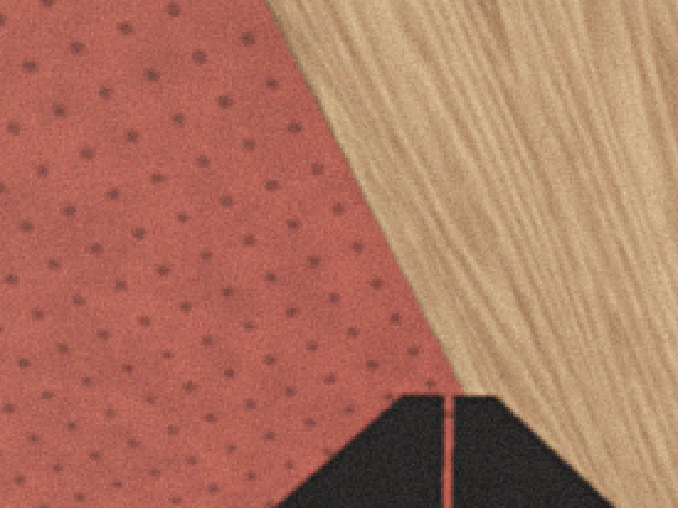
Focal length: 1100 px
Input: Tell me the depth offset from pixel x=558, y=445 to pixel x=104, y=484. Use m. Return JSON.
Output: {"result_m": 1.14}
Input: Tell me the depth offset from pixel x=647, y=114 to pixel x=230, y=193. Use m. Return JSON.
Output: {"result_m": 0.95}
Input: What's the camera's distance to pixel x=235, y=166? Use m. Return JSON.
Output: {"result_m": 1.32}
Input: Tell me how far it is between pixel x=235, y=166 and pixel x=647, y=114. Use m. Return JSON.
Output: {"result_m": 0.96}
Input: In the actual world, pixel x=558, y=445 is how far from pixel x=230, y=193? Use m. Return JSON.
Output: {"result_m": 0.90}
